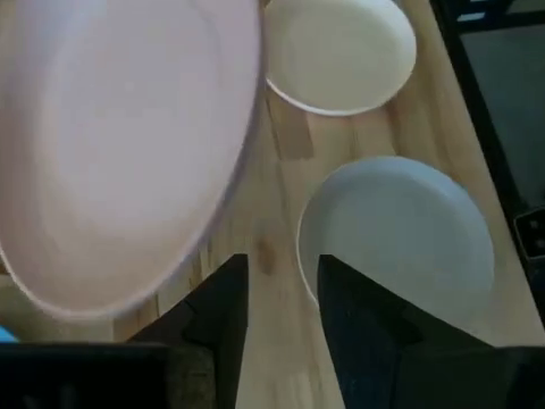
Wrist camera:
[request] can u tell if the peach-pink plate at (130, 80) is left or right of gripper
Reply in plain English.
[reply] Pretty sure it's left.
[request] how far forward must the claw go to be level with the peach-pink plate at (130, 80)
In centimetres, please. Reply in plain English.
[reply] Roughly 10.4 cm.
